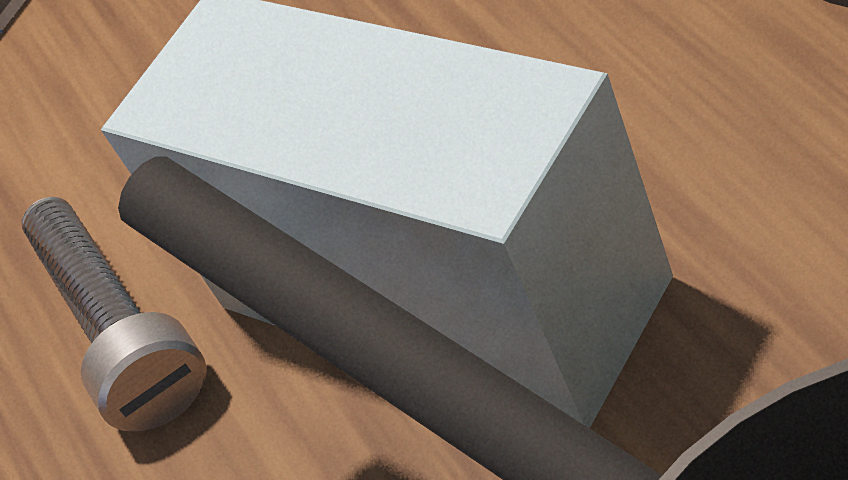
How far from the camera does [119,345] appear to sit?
0.534 m

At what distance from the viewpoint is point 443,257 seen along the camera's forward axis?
1.503 feet

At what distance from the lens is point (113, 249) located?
61.6cm

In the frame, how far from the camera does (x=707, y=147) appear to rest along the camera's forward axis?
1.834ft

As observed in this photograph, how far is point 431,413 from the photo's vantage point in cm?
40.3

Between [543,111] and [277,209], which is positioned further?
[277,209]

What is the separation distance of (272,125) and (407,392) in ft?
0.374

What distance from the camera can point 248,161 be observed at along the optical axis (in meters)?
0.480

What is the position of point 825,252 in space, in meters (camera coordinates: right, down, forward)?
(0.125, 0.004, 0.519)

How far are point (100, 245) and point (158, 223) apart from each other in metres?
0.182

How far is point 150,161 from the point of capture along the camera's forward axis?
452 millimetres

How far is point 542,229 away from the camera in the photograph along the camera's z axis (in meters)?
0.449

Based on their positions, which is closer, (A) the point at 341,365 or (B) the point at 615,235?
(A) the point at 341,365

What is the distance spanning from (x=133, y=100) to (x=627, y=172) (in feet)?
0.501

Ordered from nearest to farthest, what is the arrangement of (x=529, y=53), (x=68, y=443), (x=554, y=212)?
(x=554, y=212), (x=68, y=443), (x=529, y=53)

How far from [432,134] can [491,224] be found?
4.0 centimetres

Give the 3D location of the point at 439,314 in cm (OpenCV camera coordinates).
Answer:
(0.5, 2.2, 49.1)

